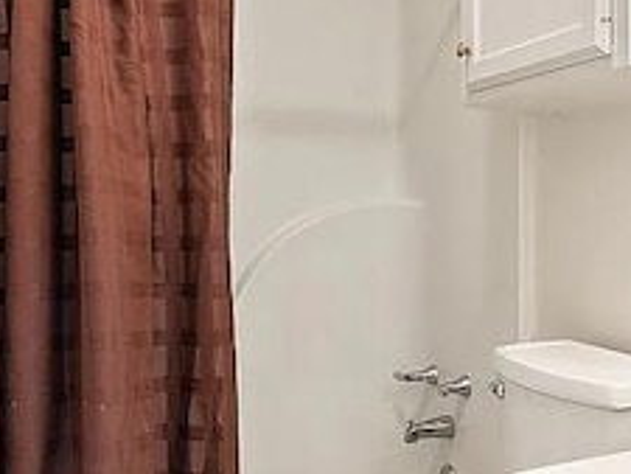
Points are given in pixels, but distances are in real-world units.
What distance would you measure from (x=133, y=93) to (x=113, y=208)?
0.22 meters

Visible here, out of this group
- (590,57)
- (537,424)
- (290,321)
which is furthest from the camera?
(290,321)

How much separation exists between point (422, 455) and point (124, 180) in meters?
1.22

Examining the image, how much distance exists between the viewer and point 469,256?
2161 mm

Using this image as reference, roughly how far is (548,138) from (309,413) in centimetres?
104

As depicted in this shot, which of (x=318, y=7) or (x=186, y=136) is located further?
(x=318, y=7)

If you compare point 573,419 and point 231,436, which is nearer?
point 573,419

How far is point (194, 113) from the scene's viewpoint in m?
1.70

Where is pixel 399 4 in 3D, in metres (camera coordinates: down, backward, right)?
(-0.70, -2.52, 0.27)

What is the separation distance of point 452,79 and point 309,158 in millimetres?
489

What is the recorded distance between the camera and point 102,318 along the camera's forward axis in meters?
1.55

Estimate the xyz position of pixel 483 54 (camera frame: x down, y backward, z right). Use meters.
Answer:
(-0.35, -1.58, 0.33)

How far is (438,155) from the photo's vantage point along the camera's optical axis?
91.2 inches

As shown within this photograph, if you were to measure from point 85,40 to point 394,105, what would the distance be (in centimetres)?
114

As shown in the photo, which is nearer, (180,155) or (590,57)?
(590,57)

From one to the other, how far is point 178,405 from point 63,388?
0.68 feet

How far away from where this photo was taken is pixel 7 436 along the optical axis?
1583mm

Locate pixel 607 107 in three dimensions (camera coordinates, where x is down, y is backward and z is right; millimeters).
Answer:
(-264, -1622, 596)

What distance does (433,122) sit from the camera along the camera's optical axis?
2340mm

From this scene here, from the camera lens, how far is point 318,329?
2.37 m

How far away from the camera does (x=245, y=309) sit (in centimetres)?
233

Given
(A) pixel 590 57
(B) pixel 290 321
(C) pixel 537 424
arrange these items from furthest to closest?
(B) pixel 290 321 → (C) pixel 537 424 → (A) pixel 590 57

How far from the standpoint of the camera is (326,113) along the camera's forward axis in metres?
2.47
